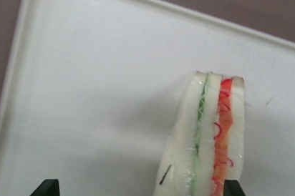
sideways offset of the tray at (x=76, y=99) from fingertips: 2.8 inches left
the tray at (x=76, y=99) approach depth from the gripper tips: 4.3 inches
